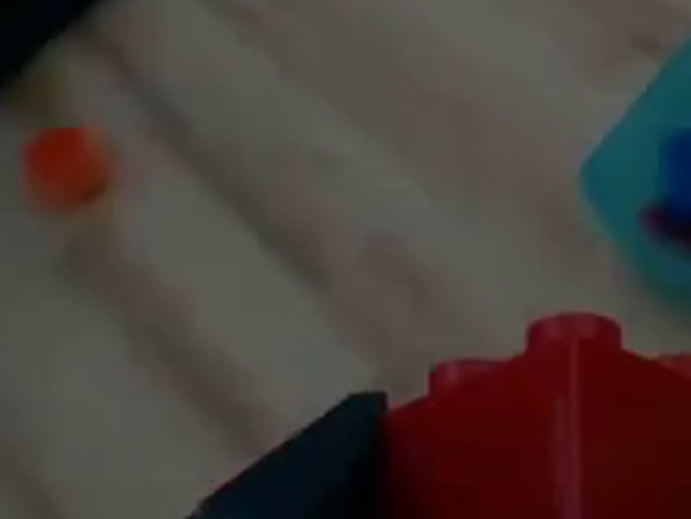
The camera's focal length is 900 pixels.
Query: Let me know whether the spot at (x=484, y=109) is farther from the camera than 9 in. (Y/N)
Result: Y
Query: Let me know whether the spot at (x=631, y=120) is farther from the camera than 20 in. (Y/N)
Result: N
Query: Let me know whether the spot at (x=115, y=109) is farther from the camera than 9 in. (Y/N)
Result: Y
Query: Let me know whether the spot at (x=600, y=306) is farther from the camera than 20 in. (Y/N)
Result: N
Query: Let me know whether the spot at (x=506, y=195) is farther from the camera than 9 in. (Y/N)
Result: Y
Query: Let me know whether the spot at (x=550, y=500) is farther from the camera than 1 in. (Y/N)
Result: Y
